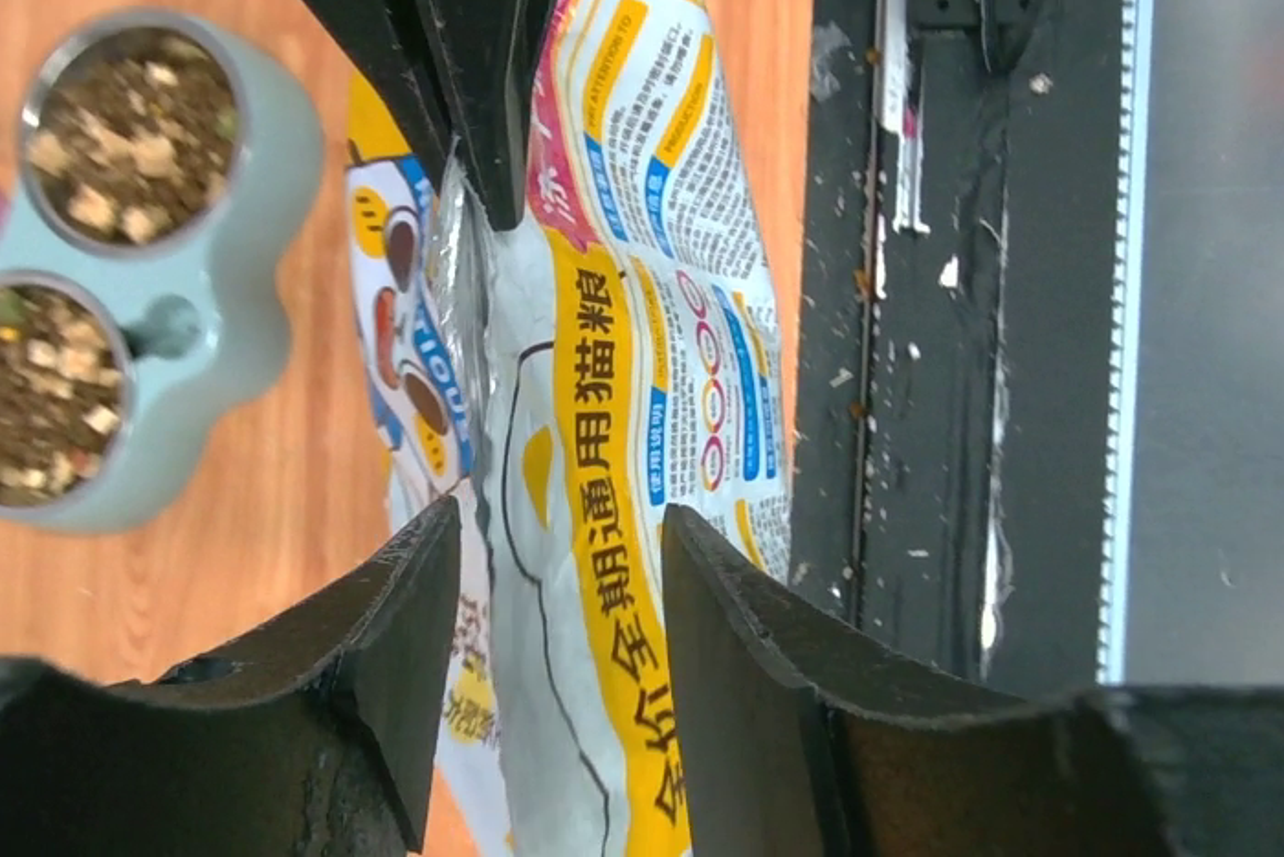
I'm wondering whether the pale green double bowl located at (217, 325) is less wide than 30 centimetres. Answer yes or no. Yes.
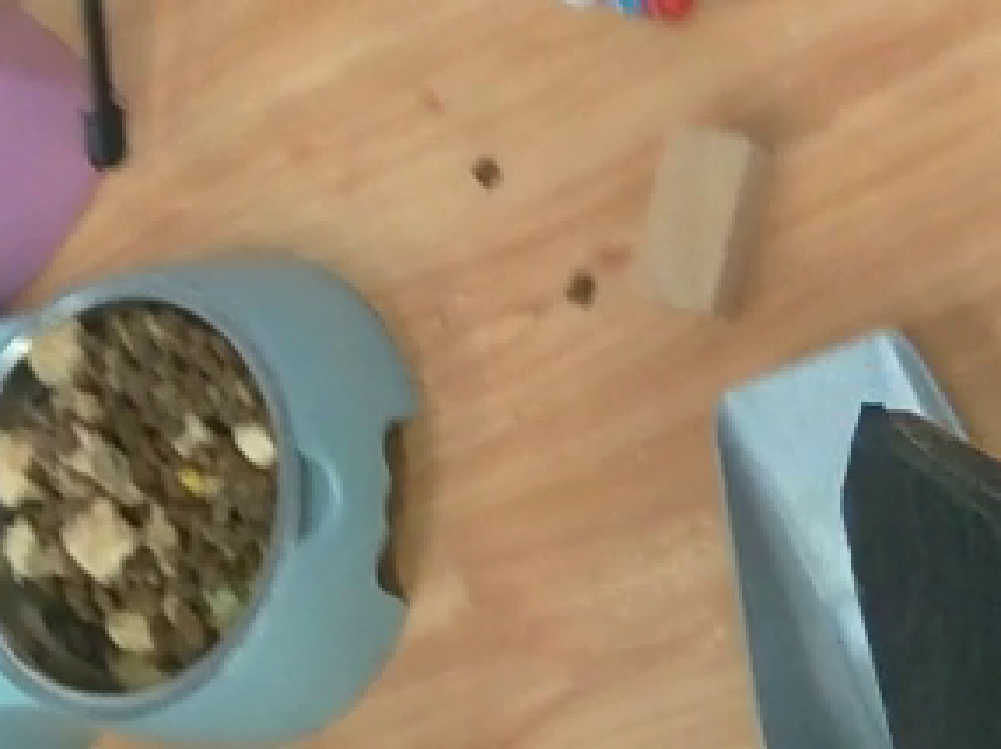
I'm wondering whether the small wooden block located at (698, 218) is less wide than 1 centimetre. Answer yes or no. No.
